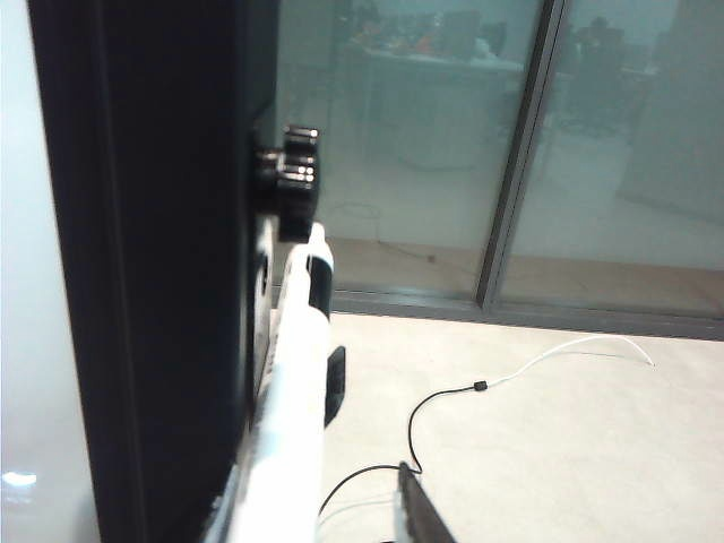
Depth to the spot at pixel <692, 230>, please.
1.75 metres

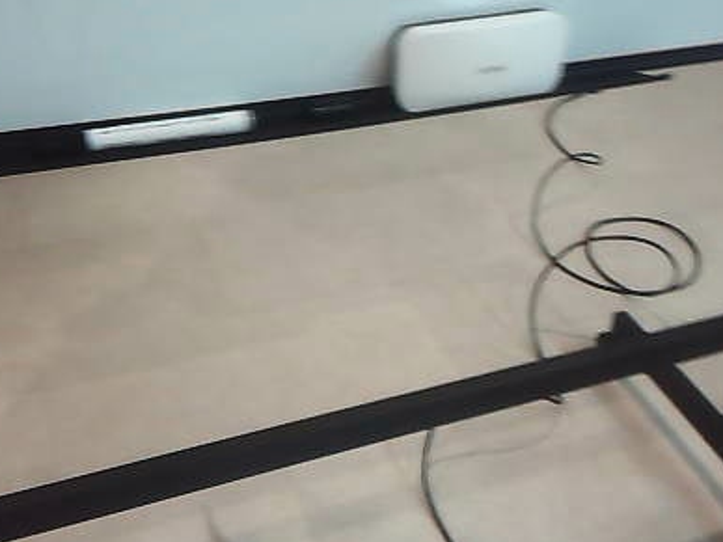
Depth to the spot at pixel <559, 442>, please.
1.25 metres

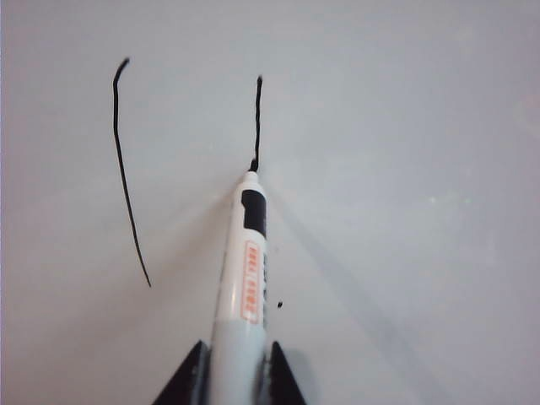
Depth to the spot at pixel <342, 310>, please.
0.20 metres

